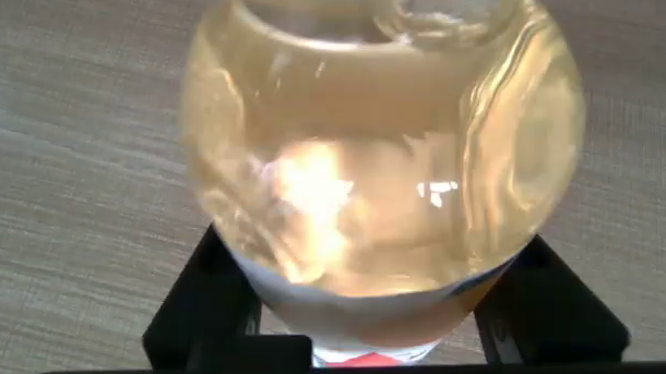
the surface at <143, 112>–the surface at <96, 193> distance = 5.0 cm
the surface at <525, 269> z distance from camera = 8.0 cm
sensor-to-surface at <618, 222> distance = 20.2 cm
